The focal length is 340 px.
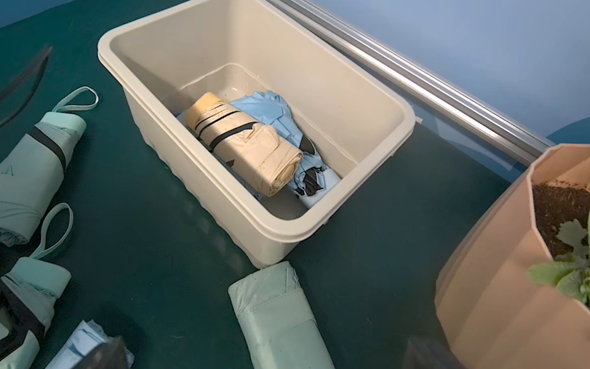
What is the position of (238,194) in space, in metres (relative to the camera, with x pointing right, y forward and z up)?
(-0.048, 0.276, -0.007)

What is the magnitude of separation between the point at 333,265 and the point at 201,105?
25.4 centimetres

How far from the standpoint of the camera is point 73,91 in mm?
478

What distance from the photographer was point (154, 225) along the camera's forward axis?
39.3 cm

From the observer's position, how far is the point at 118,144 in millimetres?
445

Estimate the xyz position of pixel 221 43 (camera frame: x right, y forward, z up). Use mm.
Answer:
(-106, 466, 187)

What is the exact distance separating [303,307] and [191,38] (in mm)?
333

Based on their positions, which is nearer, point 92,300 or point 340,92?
point 92,300

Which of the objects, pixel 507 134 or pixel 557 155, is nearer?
pixel 557 155

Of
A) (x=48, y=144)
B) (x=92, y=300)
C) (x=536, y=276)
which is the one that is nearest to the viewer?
(x=536, y=276)

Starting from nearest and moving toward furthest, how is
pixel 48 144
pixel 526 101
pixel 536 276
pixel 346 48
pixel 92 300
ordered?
1. pixel 536 276
2. pixel 92 300
3. pixel 48 144
4. pixel 526 101
5. pixel 346 48

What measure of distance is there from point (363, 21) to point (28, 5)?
56.4 centimetres

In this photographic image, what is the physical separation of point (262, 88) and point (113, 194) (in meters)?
0.250

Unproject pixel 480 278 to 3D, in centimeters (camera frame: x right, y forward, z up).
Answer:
(16.4, 32.6, -7.8)

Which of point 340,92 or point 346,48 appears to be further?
point 346,48

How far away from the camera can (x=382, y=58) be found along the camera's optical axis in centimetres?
53.8

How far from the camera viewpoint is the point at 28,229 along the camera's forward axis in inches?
13.21

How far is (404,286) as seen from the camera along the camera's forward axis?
0.424m

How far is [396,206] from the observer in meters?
0.489

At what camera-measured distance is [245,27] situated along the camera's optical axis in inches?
17.94

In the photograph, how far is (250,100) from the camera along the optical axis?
1.470 feet

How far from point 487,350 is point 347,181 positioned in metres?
0.193

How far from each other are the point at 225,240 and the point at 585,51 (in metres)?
0.454
